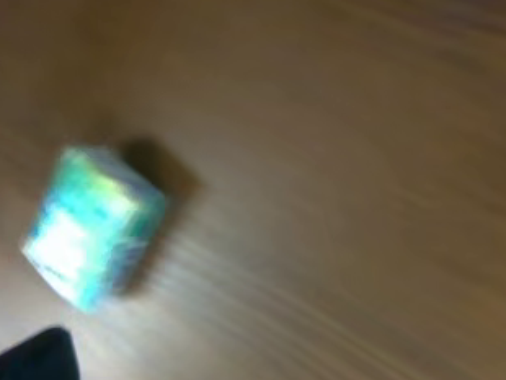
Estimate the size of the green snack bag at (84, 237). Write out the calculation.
True size: about 7.7 cm
Opposite edges: (56, 290), (124, 164)
Apparent size = sqrt((124 - 56)^2 + (290 - 164)^2) = 143 px
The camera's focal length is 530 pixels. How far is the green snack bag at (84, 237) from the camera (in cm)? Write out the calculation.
Depth = focal length * true size / apparent size = 530 * 7.7 / 143 = 28.5 cm
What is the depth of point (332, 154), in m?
0.245
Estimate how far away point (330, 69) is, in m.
0.246
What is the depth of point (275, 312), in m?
0.256
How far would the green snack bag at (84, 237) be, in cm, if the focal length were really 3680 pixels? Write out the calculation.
Depth = focal length * true size / apparent size = 3680 * 7.7 / 143 = 198.2 cm
